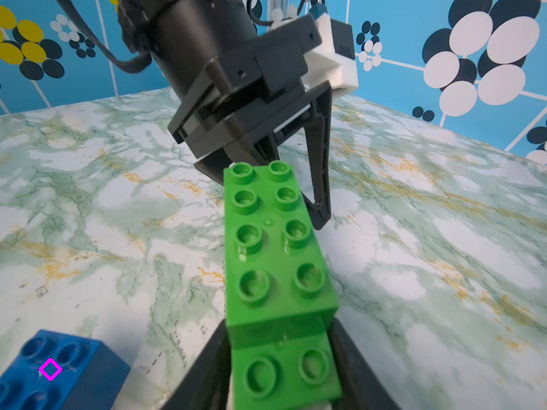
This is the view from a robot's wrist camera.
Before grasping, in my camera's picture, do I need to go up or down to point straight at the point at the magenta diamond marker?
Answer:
Camera frame says down.
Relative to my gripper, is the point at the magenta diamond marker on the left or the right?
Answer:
For the point at the magenta diamond marker, it's left.
